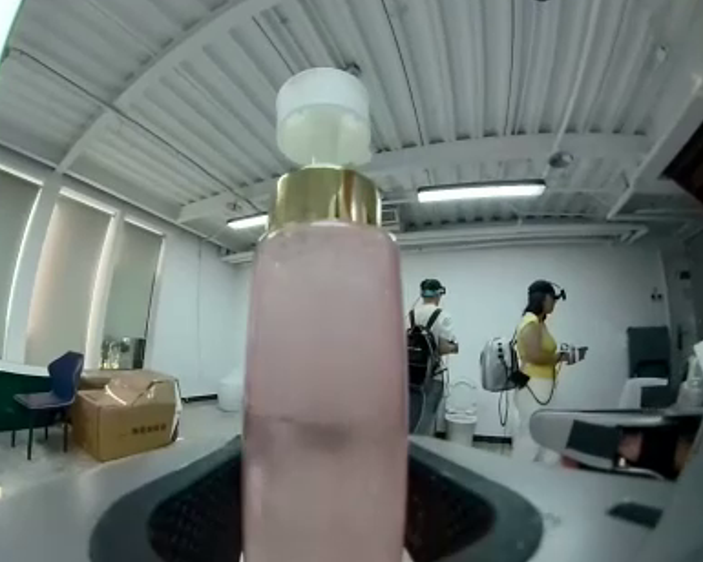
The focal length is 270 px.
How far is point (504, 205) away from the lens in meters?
3.425

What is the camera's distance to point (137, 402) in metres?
1.861

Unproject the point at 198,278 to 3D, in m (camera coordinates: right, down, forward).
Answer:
(-2.673, -0.075, 4.382)

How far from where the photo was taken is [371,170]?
2660 mm

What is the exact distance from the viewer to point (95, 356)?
2656 millimetres

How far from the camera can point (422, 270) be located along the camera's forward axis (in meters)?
4.008

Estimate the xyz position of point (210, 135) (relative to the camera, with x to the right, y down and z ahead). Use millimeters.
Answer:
(-1355, -1476, 2374)

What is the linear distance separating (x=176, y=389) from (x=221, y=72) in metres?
2.866

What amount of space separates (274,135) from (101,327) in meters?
3.304

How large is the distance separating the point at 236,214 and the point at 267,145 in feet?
5.346

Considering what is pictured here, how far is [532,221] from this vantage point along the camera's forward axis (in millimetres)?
3544

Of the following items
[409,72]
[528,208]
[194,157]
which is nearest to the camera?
[409,72]

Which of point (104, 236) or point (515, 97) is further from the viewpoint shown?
point (104, 236)

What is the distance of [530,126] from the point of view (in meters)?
2.113

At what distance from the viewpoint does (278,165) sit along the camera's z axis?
290.4 cm

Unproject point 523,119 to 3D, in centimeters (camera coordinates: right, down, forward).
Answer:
(150.5, -140.0, 207.1)

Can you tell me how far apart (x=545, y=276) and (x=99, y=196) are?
6077mm

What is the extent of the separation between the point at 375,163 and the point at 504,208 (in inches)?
79.62

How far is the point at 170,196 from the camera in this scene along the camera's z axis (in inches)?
133.48

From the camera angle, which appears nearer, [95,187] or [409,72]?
[409,72]

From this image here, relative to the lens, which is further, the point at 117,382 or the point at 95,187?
the point at 95,187

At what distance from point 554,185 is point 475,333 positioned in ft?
6.686

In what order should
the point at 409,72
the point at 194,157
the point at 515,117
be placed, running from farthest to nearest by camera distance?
the point at 194,157 > the point at 515,117 > the point at 409,72
